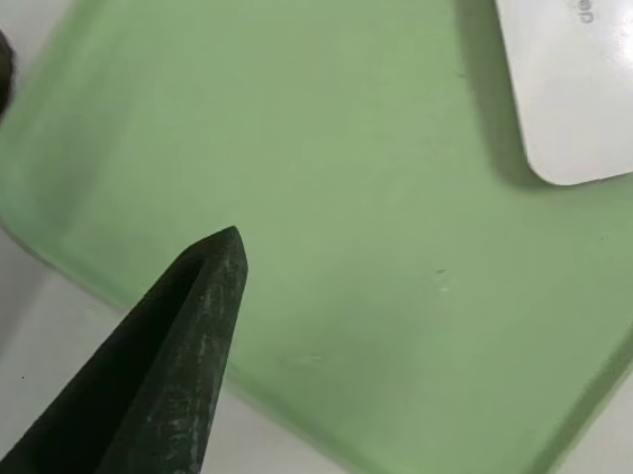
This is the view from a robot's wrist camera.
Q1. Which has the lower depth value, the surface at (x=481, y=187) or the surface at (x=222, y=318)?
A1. surface at (x=222, y=318)

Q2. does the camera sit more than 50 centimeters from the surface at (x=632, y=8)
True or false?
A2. False.

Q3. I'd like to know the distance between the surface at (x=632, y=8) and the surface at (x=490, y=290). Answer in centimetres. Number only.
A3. 12.0

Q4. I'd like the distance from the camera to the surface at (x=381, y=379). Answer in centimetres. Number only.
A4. 30.3

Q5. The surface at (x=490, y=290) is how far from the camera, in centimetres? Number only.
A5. 29.2

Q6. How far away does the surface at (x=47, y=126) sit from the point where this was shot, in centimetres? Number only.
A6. 32.9

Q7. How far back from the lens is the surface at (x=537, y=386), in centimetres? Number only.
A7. 28.9

